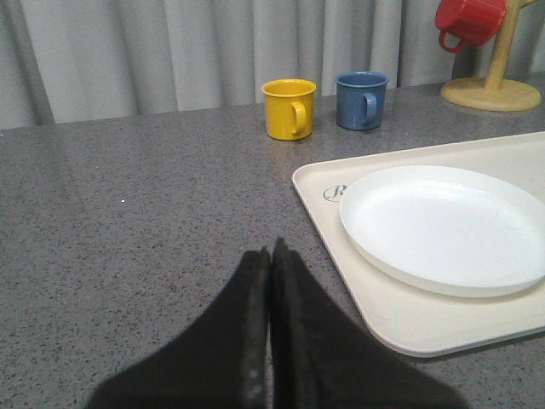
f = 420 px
If someone named the wrong side of the red mug located at 473,20 for the yellow mug located at 288,95 from the camera's view, which side would a correction say: right or left?
=> left
A pointer held at the wooden mug tree should indicate the yellow mug located at 288,95. Which way in the image does it aim horizontally, right or left?
=> left
The wooden mug tree would end up on which side, left or right, if the picture were turned through 360°?
=> right
Suppose two grippers wait at opposite side edges of the image. Which one, right or left, has the shorter reach to the red mug located at 473,20?
=> right
